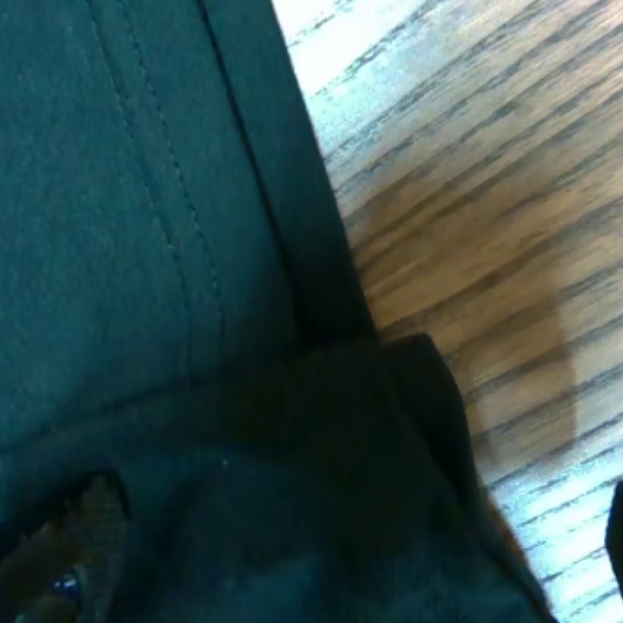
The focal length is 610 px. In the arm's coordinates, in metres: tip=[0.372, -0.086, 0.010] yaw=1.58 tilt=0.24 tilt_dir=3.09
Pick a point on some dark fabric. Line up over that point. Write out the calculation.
Dark fabric: pixel (291, 467)
Spot straight below the gripper: (362, 457)
Error right in the image: about -0.013 m
Error up in the image: about -0.002 m
Image right, in the arm's axes = (cos(yaw), sin(yaw)) = (cos(1.58), sin(1.58)) = (-0.009, 1.000)
Image up, in the arm's axes = (-sin(yaw), cos(yaw)) = (-1.000, -0.009)
Move = error right * image right + error up * image up = -0.013 * (-0.009, 1.000) + (-0.002) * (-1.000, -0.009) = (0.002, -0.013) m
Goal = tip + move = (0.372, -0.086) + (0.002, -0.013) = (0.374, -0.099) m
Distance to move = sqrt(0.002^2 + (-0.013)^2) = 0.013 m
Lined up already (within 0.02 m)? 0.013 < 0.02, so yes
